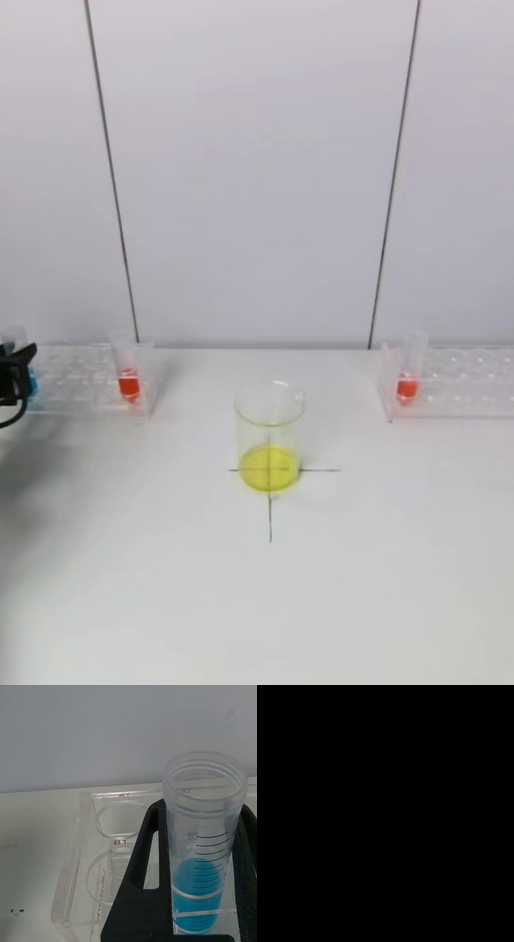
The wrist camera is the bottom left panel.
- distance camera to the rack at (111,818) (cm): 26
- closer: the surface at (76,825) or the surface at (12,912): surface at (12,912)
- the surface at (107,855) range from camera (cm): 24
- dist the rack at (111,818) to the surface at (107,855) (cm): 4
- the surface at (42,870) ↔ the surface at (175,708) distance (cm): 18
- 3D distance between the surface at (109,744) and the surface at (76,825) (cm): 9
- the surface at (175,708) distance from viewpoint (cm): 23
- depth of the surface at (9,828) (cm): 28
